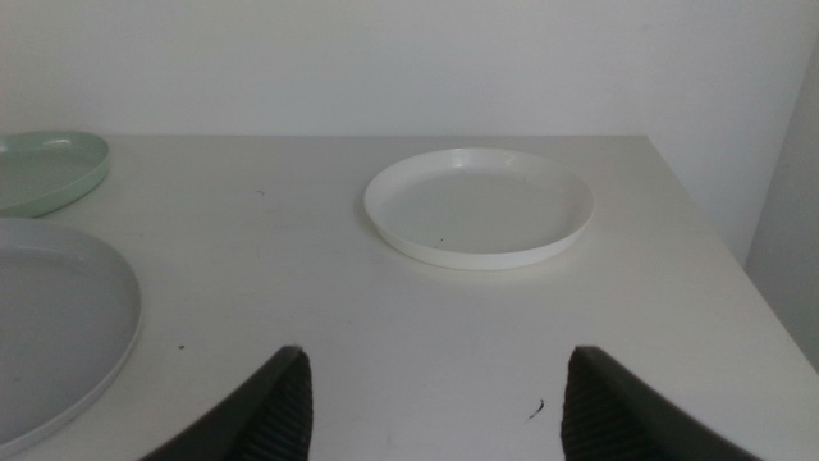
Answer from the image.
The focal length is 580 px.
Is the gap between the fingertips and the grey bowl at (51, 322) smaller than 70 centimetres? Yes.
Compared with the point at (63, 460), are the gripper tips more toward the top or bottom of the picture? Top.
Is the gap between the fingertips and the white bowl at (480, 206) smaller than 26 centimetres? No.
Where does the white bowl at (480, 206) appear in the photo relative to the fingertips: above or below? Above.
